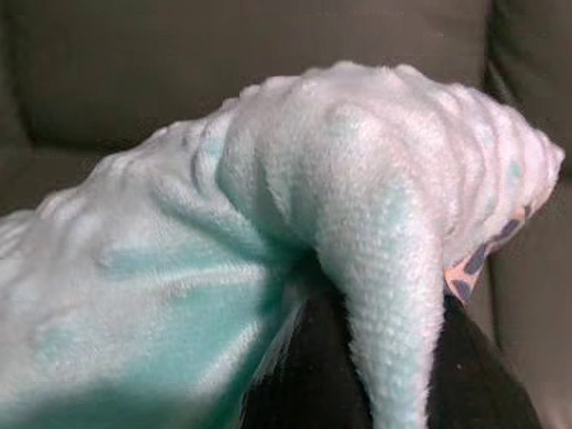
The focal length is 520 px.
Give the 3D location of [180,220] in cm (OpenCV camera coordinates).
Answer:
(-2.3, 0.1, 11.4)

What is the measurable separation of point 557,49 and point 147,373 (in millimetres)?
502

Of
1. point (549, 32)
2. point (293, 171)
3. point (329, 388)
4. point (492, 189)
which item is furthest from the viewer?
point (549, 32)

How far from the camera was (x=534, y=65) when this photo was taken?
48.8cm

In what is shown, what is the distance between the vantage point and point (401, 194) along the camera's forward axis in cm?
6.8

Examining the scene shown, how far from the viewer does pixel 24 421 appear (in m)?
0.102

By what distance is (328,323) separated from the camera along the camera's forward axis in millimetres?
68

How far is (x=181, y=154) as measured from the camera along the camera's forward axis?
12.1 centimetres

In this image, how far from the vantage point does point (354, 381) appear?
0.063 metres

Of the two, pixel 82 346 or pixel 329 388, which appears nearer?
pixel 329 388

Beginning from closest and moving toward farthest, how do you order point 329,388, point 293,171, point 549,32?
point 329,388 → point 293,171 → point 549,32

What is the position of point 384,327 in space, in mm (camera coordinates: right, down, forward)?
(12, 14, 64)

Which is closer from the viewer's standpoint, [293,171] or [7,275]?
[293,171]

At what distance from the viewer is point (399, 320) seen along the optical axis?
0.208ft

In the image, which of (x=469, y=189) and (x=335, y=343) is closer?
(x=335, y=343)

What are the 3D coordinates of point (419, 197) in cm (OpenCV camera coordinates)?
(1.8, -0.2, 6.8)

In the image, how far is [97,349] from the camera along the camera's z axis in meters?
0.107

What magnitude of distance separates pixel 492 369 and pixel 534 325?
409 mm

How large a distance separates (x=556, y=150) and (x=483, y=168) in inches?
2.61

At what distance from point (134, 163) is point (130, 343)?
45 mm

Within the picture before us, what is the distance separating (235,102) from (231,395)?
67 mm

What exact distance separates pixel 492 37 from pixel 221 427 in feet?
1.659

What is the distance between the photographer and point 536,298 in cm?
43.5
